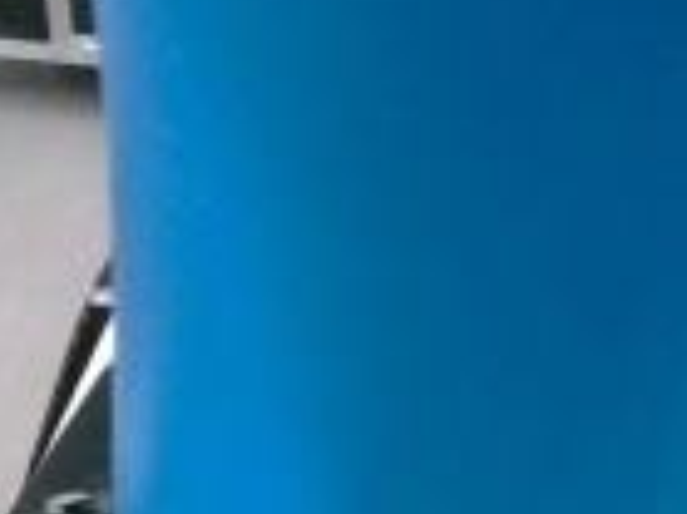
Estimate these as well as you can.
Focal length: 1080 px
| line length the point at <145, 437> to the point at <42, 274> (meters) | 1.61 |
| 3D distance between the point at <51, 274> and the point at <649, 180> (meters) | 1.63 |
| measured depth of the point at <51, 274> (meters) | 1.61 |
| 3D distance between the point at <432, 274> and the point at <37, 402> (meters) | 1.39 |
| the point at <42, 274> z distance from camera (meters) | 1.61 |
